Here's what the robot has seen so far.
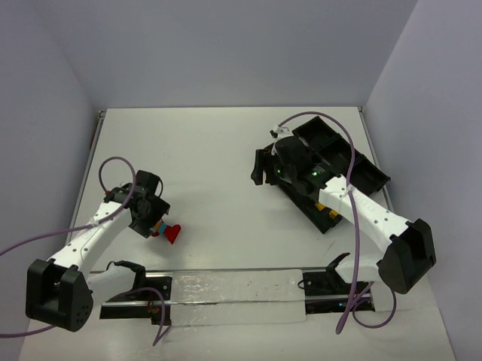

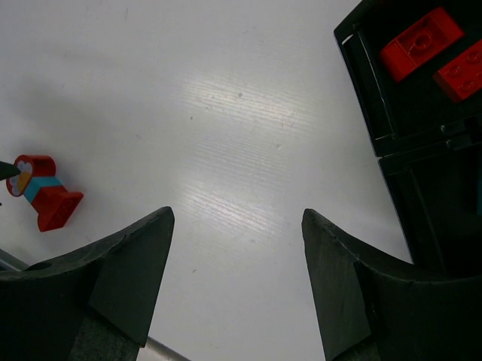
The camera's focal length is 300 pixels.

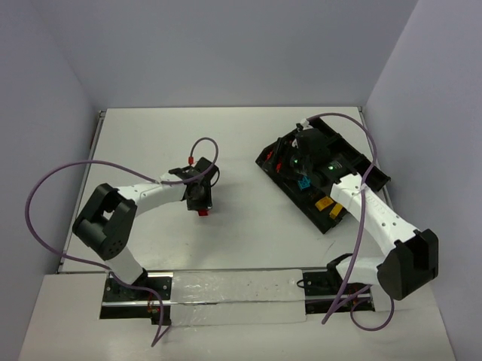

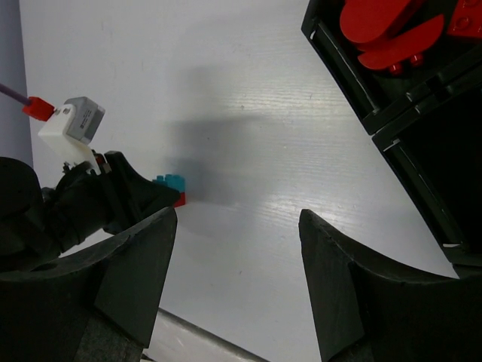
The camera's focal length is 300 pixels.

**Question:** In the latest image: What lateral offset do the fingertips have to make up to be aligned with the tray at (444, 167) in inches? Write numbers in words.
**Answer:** Right by seven inches.

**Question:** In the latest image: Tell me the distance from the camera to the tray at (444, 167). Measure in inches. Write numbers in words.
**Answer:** Ten inches.

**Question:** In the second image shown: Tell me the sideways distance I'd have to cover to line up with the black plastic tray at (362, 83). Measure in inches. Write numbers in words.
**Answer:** Right by four inches.

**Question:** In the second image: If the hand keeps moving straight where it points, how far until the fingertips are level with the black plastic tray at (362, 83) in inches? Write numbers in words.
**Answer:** Six inches.

